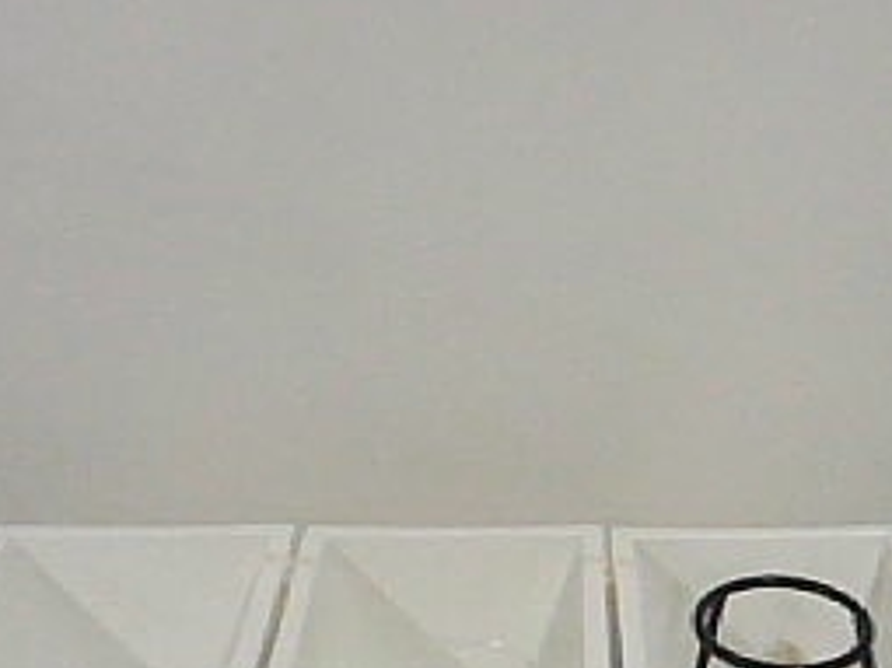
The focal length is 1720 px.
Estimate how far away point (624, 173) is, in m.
0.874
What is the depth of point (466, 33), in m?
0.846
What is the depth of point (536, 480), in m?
0.944
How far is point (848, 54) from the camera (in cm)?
84.9
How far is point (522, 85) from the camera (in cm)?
85.6
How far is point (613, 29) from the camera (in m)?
0.844
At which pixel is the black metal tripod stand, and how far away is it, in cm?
(708, 613), 88.9 cm
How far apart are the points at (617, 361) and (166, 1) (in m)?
0.290
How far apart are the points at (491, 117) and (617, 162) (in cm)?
6.7
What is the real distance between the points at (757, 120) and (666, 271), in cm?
9.0
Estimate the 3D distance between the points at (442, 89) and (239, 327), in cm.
16.5
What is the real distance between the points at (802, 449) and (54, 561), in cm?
39.8
